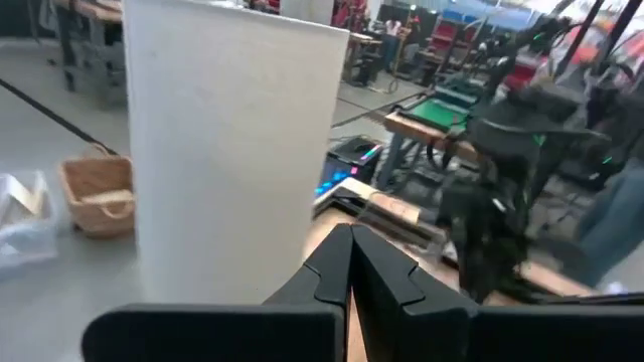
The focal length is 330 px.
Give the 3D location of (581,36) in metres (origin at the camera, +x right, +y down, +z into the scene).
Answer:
(1.567, -0.897, 1.964)

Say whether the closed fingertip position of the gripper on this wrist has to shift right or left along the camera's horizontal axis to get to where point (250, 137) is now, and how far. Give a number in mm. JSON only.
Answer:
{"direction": "left", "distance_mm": 56}

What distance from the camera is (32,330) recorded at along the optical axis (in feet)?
4.011

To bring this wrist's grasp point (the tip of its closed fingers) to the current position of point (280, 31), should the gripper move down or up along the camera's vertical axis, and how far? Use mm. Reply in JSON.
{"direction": "up", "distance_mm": 104}

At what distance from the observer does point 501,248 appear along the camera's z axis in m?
0.366

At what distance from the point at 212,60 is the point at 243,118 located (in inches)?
1.39

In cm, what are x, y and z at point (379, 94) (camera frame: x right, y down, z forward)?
(94.7, -152.4, 552.5)

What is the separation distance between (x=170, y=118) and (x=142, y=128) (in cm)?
3.0

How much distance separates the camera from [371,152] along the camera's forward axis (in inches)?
82.66

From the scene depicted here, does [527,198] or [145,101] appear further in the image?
[527,198]

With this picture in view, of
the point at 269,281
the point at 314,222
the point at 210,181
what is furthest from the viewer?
the point at 314,222

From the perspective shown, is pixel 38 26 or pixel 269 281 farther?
pixel 38 26

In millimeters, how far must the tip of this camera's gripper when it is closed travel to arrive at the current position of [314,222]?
635

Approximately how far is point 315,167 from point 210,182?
8.4 cm

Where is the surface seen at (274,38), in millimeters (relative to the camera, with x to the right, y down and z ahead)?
(-28, -81, 180)

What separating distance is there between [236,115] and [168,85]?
41mm

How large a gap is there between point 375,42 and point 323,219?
200.15 inches

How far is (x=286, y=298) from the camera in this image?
0.198 ft

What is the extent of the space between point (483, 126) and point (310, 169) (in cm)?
19.7

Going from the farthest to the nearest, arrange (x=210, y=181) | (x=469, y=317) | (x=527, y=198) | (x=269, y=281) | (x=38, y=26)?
(x=38, y=26) → (x=527, y=198) → (x=269, y=281) → (x=210, y=181) → (x=469, y=317)

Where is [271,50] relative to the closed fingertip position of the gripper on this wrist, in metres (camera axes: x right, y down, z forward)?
(-0.040, -0.094, 0.073)

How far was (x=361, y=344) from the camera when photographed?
1.622ft

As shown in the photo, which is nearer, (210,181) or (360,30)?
(210,181)

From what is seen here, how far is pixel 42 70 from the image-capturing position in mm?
3466

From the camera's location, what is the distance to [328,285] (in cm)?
6.5

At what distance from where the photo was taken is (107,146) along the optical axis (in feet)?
8.081

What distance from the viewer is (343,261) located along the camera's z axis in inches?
3.01
